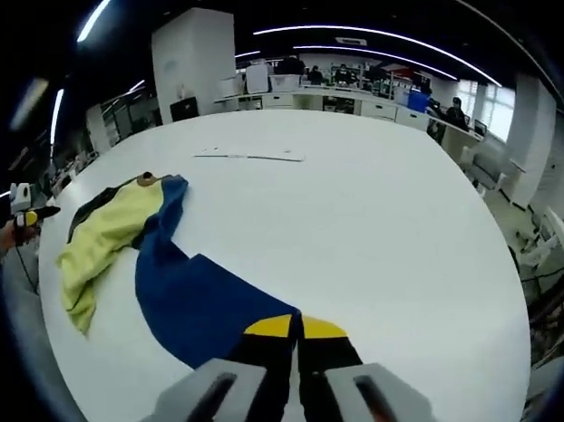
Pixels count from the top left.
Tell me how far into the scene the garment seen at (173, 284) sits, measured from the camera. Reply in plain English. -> Around 5.6 inches.
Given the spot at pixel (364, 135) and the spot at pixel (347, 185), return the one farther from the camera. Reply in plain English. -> The spot at pixel (364, 135) is further.
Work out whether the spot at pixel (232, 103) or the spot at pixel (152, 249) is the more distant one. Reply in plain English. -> The spot at pixel (232, 103) is the farther one.
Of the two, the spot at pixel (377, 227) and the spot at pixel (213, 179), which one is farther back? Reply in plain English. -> I'd go with the spot at pixel (213, 179).
